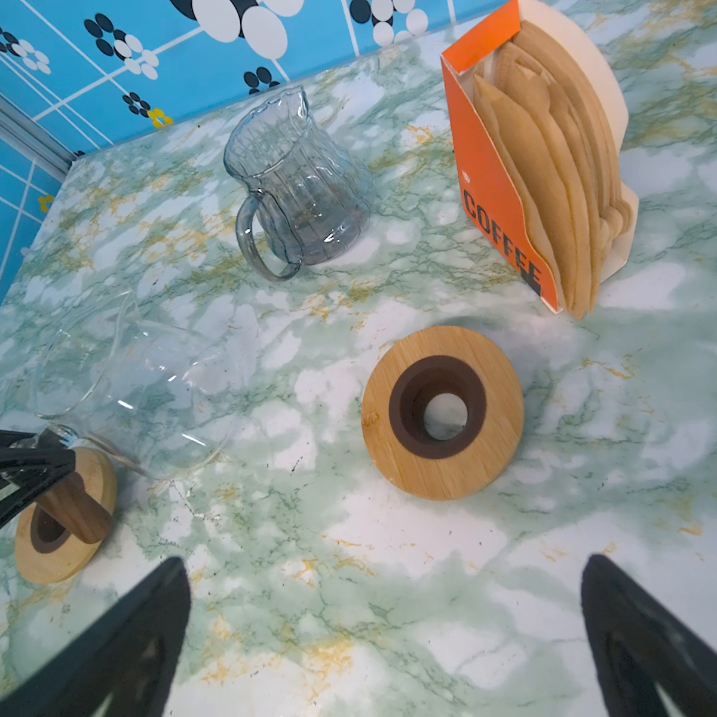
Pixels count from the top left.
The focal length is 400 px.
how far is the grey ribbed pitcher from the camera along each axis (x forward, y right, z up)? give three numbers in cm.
30.3, -5.7, 11.4
